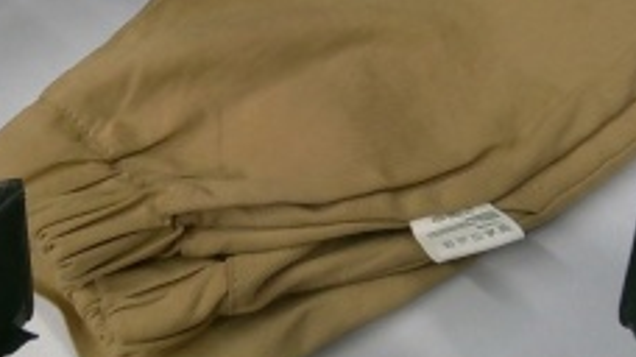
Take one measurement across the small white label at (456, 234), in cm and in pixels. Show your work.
Actual size ≈ 2.7 cm
Endpoints: (419, 243), (514, 222)
Size in the image = √((514 - 419)² + (243 - 222)²) = 97 px
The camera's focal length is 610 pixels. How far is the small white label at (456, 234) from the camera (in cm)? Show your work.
Depth = focal length × actual size / size in the image = 610 × 2.7 / 97 = 17.0 cm
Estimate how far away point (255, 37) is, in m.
0.213
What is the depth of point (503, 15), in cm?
21.5
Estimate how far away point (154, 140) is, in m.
0.200
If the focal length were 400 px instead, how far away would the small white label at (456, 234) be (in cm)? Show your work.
Depth = focal length × actual size / size in the image = 400 × 2.7 / 97 = 11.1 cm
